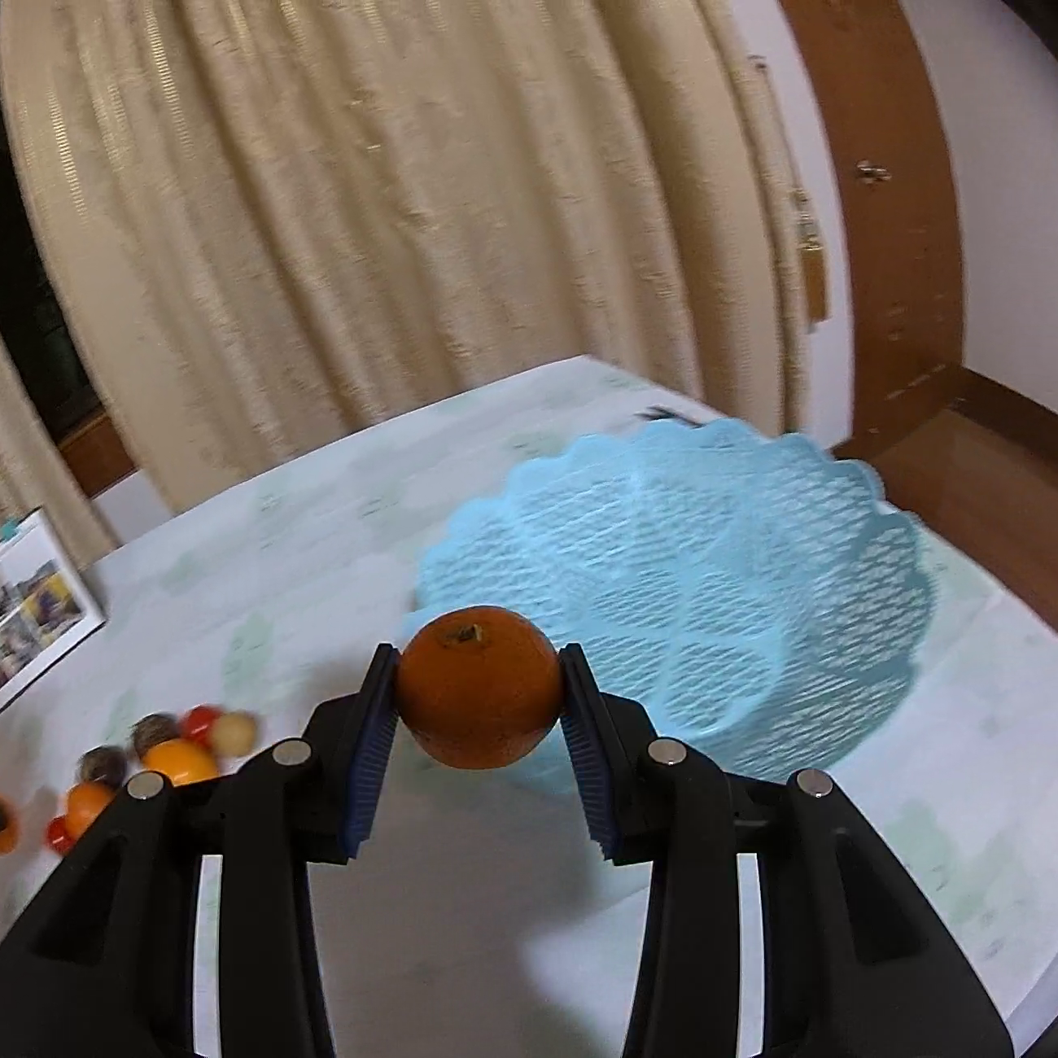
Width across the orange @ (478,684), please. Round it. Reply in plain English.

It measures about 4 centimetres.

Could you estimate how far the light blue lattice basket is from the camera? Round it. Reply in plain English.

Roughly 22 centimetres from the viewpoint.

